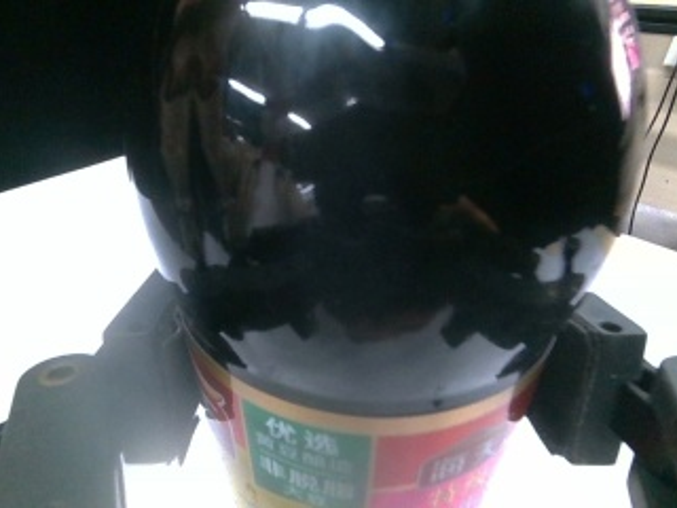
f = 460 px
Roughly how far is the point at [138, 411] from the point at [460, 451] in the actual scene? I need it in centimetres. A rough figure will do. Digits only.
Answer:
5
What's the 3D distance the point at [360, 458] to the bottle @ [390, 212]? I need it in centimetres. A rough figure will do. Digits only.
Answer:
4
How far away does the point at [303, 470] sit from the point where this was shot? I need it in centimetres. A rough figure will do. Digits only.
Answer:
6
